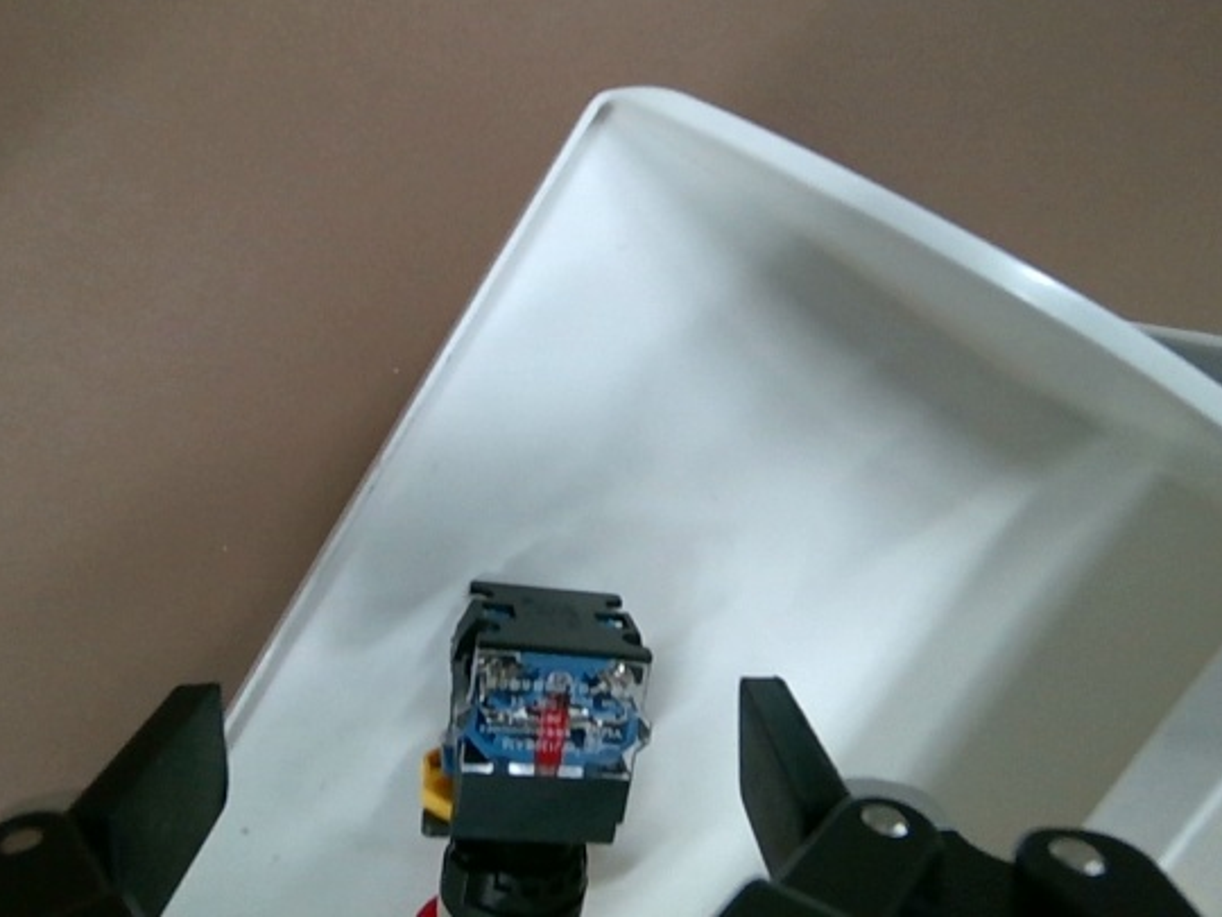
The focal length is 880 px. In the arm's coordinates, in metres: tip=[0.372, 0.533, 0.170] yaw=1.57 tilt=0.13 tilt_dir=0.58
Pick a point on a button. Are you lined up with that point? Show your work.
Button: at (548, 716)
Where the gripper would land: (481, 696)
Error right in the picture ~ 0.012 m
Error up in the picture ~ 0.000 m
Picture right, in the arm's axes = (cos(yaw), sin(yaw)) = (cos(1.57), sin(1.57)) = (0.001, 1.000)
Picture up, in the arm's axes = (-sin(yaw), cos(yaw)) = (-1.000, 0.001)
Move = error right * picture right + error up * picture up = 0.012 * (0.001, 1.000) + 0.000 * (-1.000, 0.001) = (0.000, 0.012) m
Goal = tip + move = (0.372, 0.533) + (0.000, 0.012) = (0.372, 0.545) m
Length of the move = sqrt(0.000**2 + 0.012**2) = 0.012 m
Lined up (within 0.02 m)? 0.012 < 0.02, so yes
